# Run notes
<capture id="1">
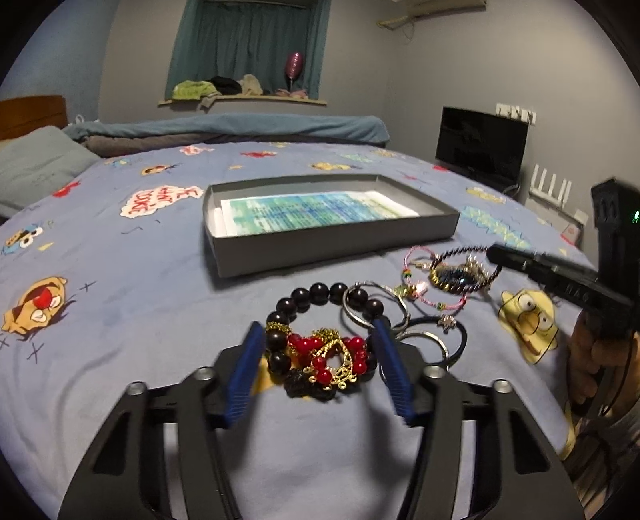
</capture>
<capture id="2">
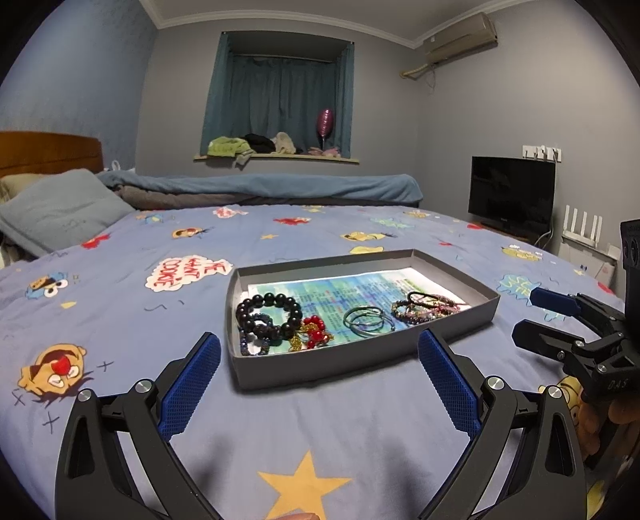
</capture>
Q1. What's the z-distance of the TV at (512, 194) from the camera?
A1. 46.1 inches

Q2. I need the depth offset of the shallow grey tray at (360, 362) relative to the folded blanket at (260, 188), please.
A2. -37.3 inches

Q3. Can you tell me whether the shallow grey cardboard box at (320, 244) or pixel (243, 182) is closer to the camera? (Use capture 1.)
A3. the shallow grey cardboard box at (320, 244)

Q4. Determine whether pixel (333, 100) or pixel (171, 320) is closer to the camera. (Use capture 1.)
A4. pixel (171, 320)

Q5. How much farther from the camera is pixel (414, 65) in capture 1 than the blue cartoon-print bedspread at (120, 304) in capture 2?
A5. 56.4 inches

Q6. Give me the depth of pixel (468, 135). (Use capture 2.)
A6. 64.5 inches

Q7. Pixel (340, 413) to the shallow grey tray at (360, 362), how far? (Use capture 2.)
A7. 1.9 inches

